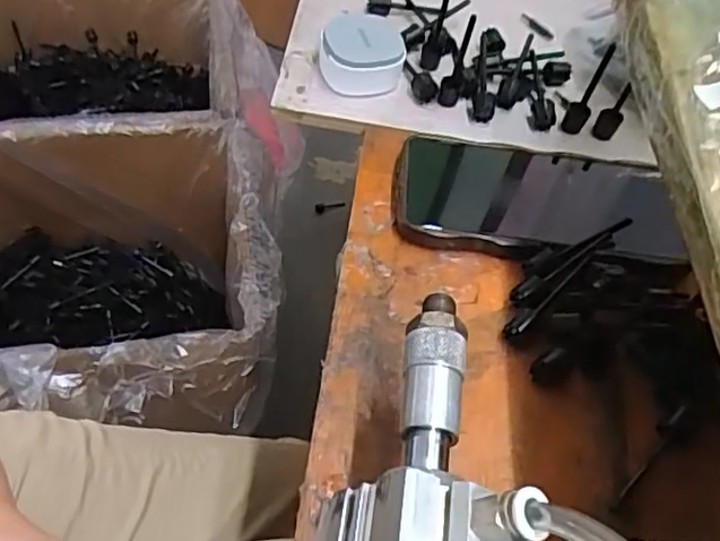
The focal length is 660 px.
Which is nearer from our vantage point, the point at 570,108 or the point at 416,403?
the point at 416,403

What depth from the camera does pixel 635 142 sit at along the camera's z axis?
1.476 feet

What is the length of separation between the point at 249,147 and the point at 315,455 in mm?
531

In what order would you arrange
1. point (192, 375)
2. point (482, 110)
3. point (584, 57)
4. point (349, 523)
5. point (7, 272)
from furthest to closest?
point (7, 272), point (192, 375), point (584, 57), point (482, 110), point (349, 523)

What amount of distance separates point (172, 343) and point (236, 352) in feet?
0.198

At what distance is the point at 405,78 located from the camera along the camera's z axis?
464 millimetres

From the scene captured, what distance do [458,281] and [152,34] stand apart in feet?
2.768

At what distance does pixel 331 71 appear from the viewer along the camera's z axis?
44.5 centimetres

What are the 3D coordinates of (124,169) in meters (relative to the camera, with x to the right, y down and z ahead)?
(-0.287, -0.123, 0.793)

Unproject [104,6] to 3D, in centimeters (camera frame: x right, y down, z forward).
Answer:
(-39.4, -40.6, 100.5)

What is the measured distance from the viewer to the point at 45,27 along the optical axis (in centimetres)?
98.1

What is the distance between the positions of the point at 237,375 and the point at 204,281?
345mm

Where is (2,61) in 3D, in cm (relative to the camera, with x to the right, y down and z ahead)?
(-55.9, -32.7, 100.6)

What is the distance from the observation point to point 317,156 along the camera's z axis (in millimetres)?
1401

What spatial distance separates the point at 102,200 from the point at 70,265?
0.104 meters

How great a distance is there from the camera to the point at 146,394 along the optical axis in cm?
59.0

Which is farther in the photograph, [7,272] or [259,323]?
[7,272]

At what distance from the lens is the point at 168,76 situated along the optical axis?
1010mm

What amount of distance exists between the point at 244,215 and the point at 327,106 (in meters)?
0.287

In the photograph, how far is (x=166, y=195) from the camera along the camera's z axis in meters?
0.830

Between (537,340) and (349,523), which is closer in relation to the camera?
(349,523)

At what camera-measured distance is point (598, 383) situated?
1.102 ft

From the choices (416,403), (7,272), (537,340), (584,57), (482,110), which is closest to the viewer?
(416,403)
